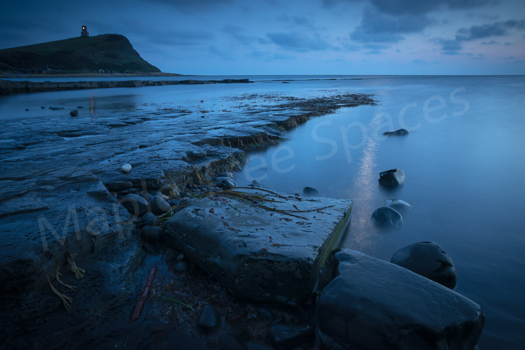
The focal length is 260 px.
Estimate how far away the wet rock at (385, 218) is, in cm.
330.5
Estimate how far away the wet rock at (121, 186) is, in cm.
325.8
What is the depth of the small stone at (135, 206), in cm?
290.0
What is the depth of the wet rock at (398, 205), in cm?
373.6
